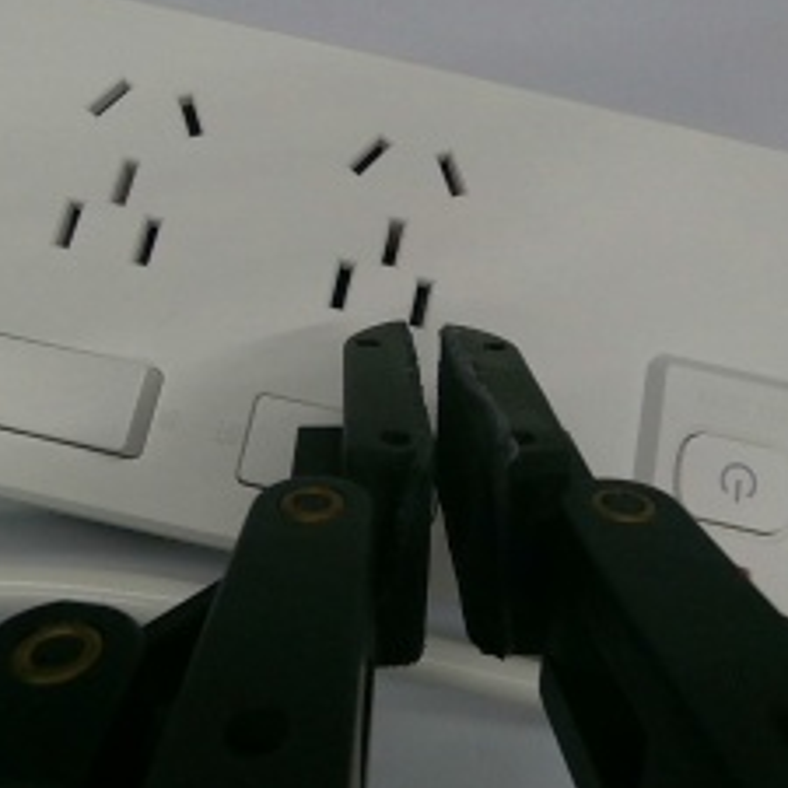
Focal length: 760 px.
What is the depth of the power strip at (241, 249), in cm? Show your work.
Real span ≈ 8.4 cm
Edges: (178, 534), (288, 41)
Span in the image = √((288 − 178)² + (534 − 41)²) = 505 px
Distance = focal length × real span / span in the image = 760 × 8.4 / 505 = 12.6 cm
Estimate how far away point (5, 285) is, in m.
0.116
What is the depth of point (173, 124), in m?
0.125
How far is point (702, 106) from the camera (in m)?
0.160
